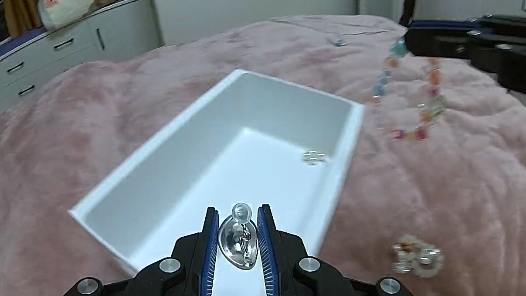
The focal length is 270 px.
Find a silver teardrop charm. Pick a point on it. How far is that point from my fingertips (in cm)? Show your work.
Where the fingertips would meet: at (233, 218), depth ≈ 13.1 cm
Silver teardrop charm: at (240, 242), depth ≈ 11.0 cm
Forward = object depth - fingertip depth = 11.0 - 13.1 = -2.1 cm
Right of the fingertips ≈ 0.3 cm
Down from the fingertips ≈ 0.5 cm
Straight-line distance = √(forward² + right² + down²) = √((-2.1)² + 0.3² + 0.5²) = 2.2 cm
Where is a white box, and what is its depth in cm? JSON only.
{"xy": [187, 160], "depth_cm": 31.4}
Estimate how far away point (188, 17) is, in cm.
112.0
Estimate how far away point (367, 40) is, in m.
0.62
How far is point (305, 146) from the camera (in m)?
0.39
